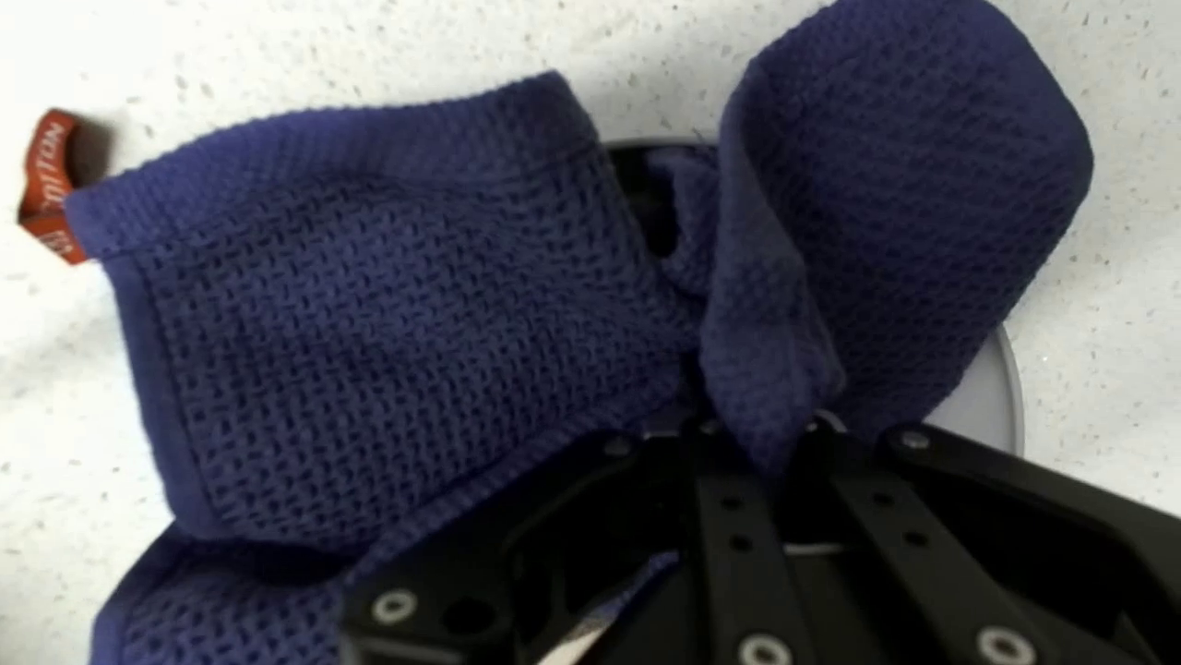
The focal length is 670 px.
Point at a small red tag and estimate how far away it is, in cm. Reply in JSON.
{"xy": [49, 166], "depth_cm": 15.5}
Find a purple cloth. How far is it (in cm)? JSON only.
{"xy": [415, 342], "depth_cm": 14.0}
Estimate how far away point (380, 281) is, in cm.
13.7
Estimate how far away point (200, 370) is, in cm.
13.0
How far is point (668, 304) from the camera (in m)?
0.144
